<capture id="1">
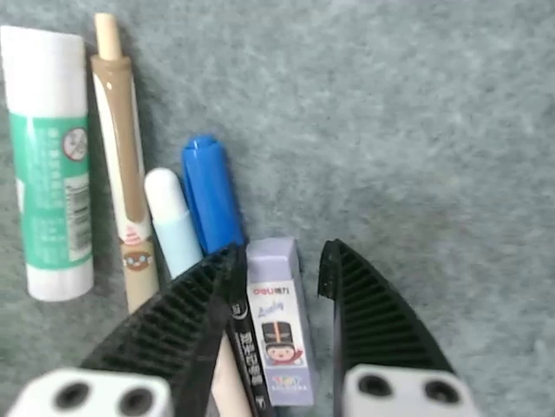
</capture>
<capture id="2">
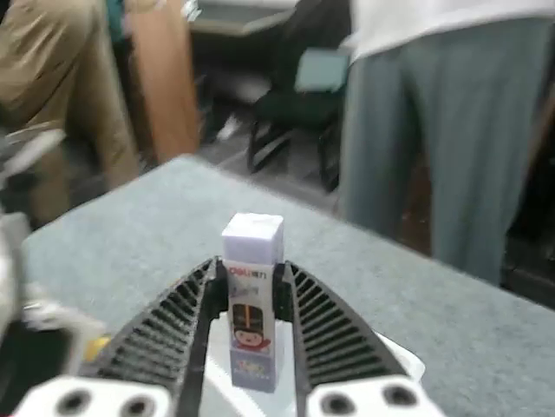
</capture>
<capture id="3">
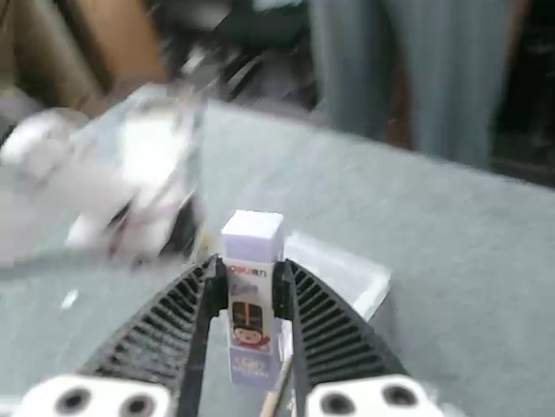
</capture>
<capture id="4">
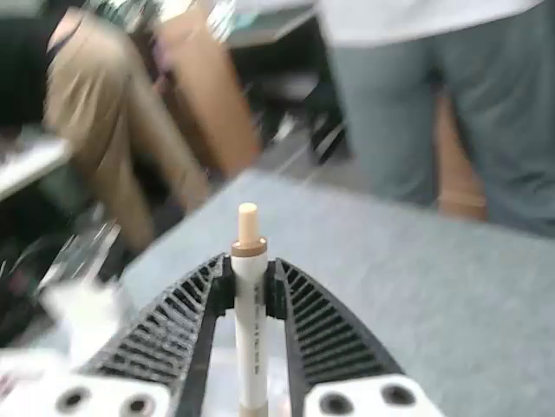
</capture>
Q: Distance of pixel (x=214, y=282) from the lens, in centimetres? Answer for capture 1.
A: Approximately 11.0 centimetres.
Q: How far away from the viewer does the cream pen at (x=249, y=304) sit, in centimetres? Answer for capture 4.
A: Approximately 13.4 centimetres.
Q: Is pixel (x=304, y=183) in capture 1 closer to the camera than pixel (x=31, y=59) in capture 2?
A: Yes.
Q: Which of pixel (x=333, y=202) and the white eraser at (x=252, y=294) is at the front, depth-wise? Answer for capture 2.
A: The white eraser at (x=252, y=294).
